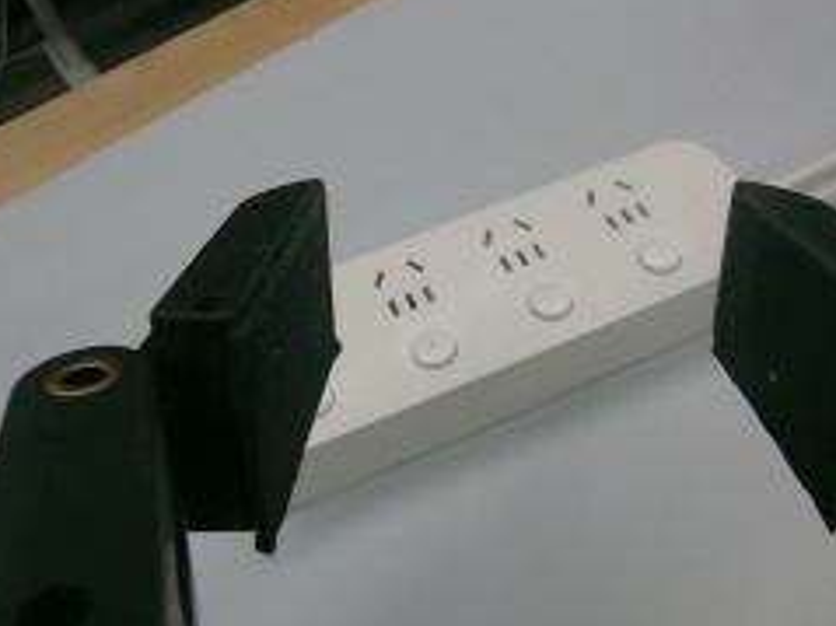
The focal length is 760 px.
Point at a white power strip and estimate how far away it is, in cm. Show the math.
Pixel: (550, 288)
Opposite edges: (464, 219), (540, 400)
Apparent size = sqrt((540 - 464)^2 + (400 - 219)^2) = 196 px
Physical size: about 7.2 cm
Depth = focal length * physical size / apparent size = 760 * 7.2 / 196 = 27.9 cm
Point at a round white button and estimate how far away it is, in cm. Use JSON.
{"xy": [431, 347], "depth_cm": 24.7}
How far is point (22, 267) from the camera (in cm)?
33.9
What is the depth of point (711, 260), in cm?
25.9
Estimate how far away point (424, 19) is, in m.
0.428
